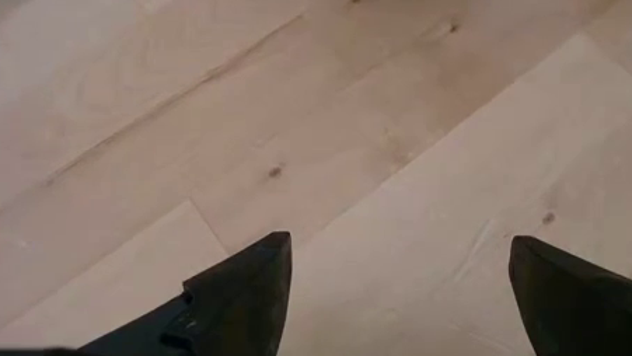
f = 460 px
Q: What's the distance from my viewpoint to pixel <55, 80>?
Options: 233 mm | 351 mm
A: 233 mm
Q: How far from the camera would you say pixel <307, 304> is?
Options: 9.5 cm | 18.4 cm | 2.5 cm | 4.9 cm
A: 18.4 cm
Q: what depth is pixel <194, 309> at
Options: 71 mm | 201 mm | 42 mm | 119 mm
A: 71 mm
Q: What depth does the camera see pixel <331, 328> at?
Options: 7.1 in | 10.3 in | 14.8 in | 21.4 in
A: 7.1 in
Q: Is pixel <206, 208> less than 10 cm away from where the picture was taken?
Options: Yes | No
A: No
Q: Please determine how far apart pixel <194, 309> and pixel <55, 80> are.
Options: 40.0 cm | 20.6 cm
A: 20.6 cm
